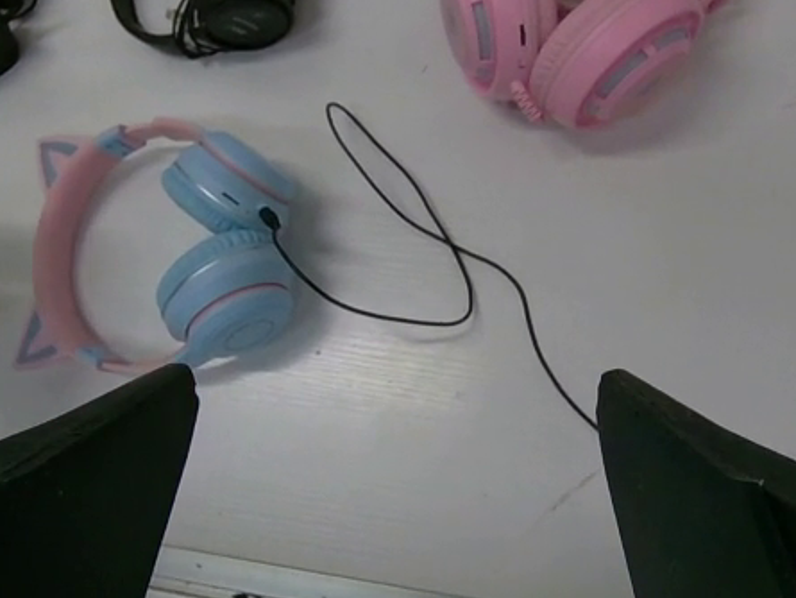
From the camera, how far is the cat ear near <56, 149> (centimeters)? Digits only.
54.2
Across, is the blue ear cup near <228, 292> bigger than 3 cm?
yes
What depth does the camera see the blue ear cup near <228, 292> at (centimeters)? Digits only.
40.8
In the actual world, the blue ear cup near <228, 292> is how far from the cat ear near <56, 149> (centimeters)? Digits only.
24.4
